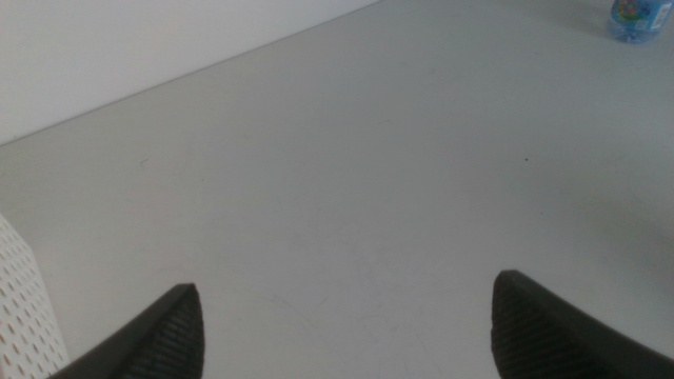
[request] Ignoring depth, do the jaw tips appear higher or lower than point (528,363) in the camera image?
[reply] higher
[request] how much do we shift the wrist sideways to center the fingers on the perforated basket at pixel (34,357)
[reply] left 8.8 inches
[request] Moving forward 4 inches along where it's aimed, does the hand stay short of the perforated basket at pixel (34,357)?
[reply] yes
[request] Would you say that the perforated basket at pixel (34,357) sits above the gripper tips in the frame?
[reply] no
